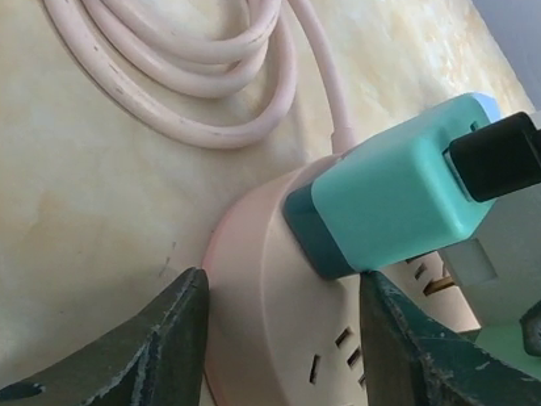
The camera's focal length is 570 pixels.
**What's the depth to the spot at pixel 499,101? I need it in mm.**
approx. 420 millimetres

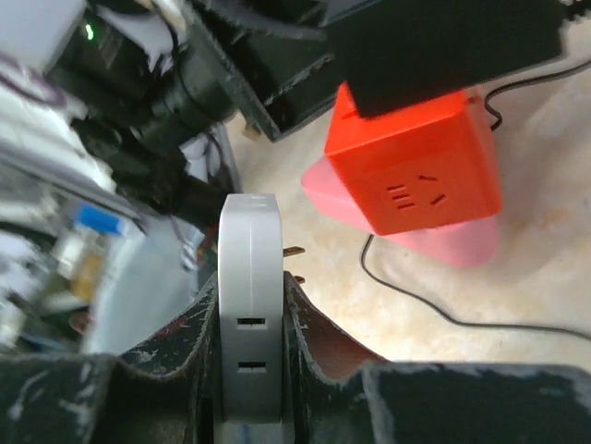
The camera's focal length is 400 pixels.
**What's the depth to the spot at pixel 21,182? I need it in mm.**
approx. 746 millimetres

